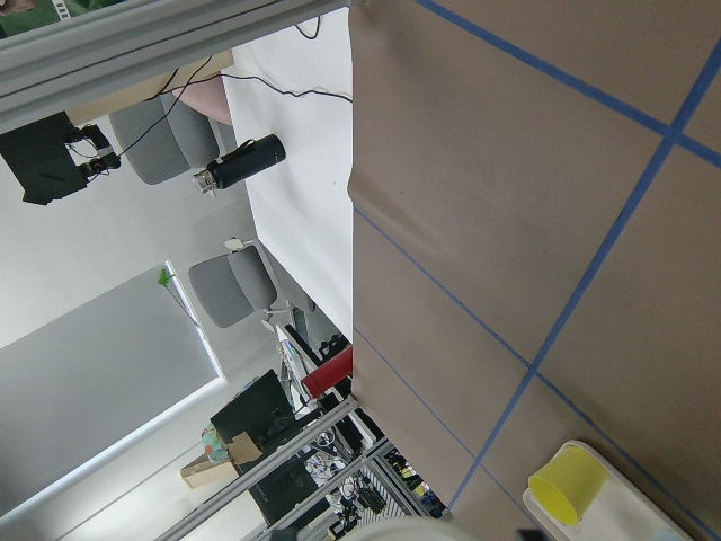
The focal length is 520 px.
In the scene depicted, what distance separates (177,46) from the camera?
496mm

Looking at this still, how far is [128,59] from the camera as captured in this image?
473 millimetres

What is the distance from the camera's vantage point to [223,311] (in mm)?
3170

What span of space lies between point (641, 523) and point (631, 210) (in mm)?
477

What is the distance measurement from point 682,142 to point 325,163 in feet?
2.748

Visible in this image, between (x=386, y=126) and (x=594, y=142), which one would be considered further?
(x=386, y=126)

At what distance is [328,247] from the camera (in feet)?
4.543

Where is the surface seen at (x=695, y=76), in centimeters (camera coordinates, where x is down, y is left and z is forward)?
(-13.7, -23.7, 36.9)

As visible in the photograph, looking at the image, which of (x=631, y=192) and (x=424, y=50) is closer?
(x=631, y=192)

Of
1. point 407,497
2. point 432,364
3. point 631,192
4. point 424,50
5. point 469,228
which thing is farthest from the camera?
point 407,497

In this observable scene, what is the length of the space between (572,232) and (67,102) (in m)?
0.498

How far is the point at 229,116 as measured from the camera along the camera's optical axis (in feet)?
5.012

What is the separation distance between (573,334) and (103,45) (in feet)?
1.876

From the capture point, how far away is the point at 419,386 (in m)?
1.088

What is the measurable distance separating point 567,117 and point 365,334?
0.794 meters

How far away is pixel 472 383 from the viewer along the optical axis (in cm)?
88.9

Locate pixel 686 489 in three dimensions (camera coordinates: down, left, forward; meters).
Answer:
(0.253, -0.372, 0.594)

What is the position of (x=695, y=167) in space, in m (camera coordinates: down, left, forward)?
(-0.078, -0.258, 0.401)

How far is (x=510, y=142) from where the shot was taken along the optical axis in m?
0.541

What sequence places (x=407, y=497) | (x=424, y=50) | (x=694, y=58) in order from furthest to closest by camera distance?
1. (x=407, y=497)
2. (x=424, y=50)
3. (x=694, y=58)

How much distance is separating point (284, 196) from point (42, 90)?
1.016 metres

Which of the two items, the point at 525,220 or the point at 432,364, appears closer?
the point at 525,220

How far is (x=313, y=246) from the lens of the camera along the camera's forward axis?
1.474 meters
